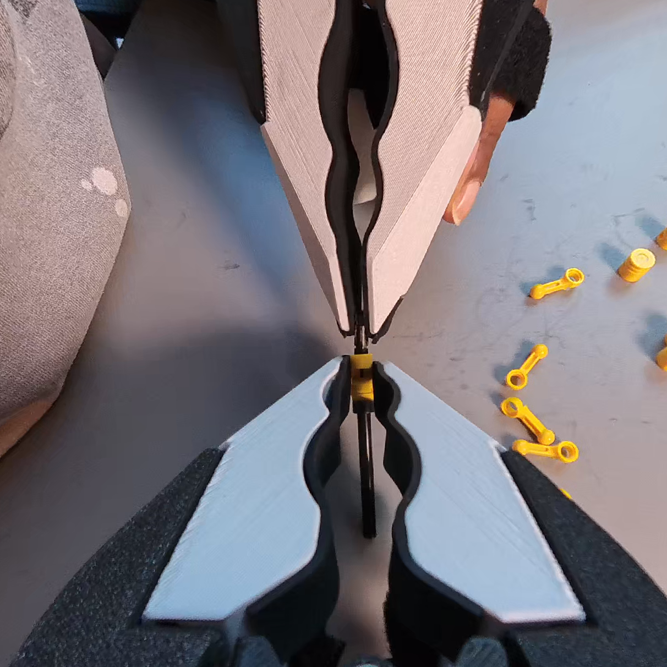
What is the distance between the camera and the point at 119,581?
6.5 centimetres

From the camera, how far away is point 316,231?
13.8 centimetres

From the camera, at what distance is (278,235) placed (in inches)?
8.15

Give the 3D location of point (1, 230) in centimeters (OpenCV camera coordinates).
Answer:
(-10.6, -3.0, 16.1)

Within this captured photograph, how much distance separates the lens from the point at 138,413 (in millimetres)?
173

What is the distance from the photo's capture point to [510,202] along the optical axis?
0.677 ft

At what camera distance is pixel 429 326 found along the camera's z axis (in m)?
0.181

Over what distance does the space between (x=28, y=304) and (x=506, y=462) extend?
0.532ft

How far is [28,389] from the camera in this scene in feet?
0.530

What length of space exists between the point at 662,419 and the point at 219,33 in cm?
28.1

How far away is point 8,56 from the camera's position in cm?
16.3

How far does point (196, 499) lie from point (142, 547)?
1.2 cm

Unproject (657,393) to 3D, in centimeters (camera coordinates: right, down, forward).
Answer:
(12.6, 2.4, 16.1)

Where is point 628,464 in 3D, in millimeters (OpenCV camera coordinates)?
(109, 49, 149)

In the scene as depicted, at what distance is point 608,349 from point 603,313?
0.016 meters

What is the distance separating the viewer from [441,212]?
0.131 m
